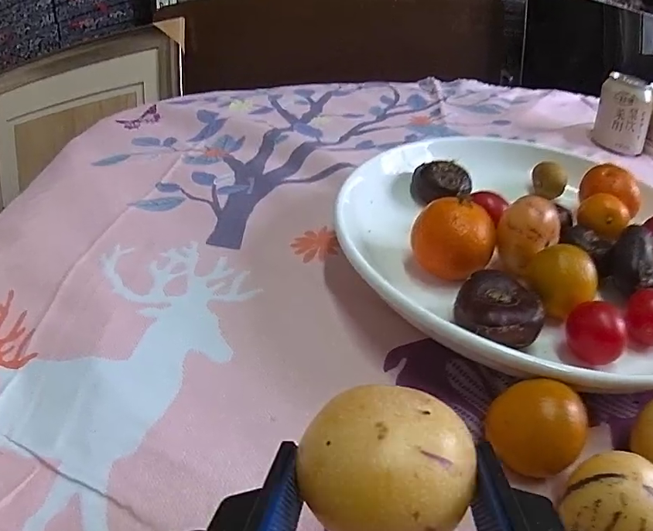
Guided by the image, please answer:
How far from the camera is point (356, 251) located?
0.731ft

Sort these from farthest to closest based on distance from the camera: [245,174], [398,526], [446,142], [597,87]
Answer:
[597,87] → [245,174] → [446,142] → [398,526]

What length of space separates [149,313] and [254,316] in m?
0.06

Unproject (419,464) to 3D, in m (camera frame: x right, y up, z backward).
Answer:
(0.019, -0.041, -0.092)

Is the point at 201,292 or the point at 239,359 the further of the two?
the point at 201,292

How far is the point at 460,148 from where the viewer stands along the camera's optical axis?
0.35 m

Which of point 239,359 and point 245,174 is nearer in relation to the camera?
point 239,359

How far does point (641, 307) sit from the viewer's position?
0.20 m

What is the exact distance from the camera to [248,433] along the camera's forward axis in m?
0.18

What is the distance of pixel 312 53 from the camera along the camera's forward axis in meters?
1.14

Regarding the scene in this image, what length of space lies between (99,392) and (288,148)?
11.50 inches

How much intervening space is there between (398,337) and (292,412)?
0.215 ft

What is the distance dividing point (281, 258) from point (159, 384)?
0.367 ft

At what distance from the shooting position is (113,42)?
105.8 cm

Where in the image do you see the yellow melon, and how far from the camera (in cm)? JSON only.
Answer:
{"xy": [388, 469], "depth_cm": 9.1}

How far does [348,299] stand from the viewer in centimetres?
25.0

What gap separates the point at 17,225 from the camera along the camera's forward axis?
34.3 cm

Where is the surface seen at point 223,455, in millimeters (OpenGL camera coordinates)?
(-41, -72, -171)
